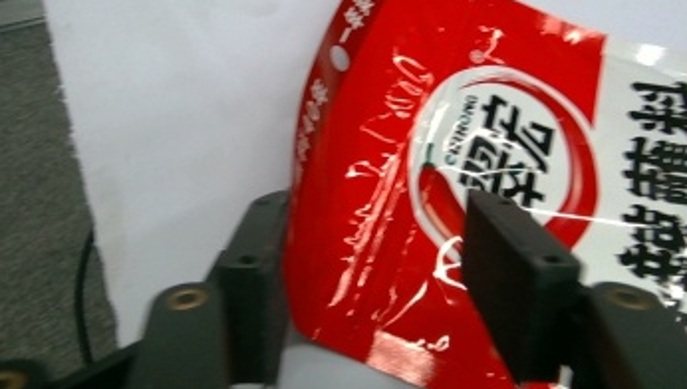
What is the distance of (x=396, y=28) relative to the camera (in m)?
0.156

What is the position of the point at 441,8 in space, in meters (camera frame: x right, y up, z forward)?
(0.038, 0.072, 0.169)

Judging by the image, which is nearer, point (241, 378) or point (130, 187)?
point (241, 378)

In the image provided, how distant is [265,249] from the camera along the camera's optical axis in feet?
0.251

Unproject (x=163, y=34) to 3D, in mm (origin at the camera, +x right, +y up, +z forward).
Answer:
(-69, 62, 165)

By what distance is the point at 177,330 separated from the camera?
6.0cm

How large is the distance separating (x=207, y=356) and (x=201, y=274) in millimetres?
72

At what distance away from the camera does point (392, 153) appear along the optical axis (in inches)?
5.38

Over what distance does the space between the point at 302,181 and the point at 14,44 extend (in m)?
1.116

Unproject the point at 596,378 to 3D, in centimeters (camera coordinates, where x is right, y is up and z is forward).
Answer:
(3.7, -2.7, 6.3)

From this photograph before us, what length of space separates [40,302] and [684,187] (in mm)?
830

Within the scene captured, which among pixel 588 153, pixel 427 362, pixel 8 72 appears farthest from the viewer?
pixel 8 72

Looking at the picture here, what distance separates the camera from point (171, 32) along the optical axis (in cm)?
16.6

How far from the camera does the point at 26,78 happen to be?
88.6 centimetres

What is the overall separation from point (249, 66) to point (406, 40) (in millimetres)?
58

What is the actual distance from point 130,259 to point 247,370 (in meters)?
0.067

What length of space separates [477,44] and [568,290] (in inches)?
4.79

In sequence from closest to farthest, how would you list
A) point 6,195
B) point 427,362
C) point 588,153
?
point 427,362
point 588,153
point 6,195

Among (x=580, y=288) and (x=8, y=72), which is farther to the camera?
(x=8, y=72)

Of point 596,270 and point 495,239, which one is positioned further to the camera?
point 596,270

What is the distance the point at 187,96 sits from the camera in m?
0.152

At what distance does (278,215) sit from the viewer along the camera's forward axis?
0.091m

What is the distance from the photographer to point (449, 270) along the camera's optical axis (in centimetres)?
12.5
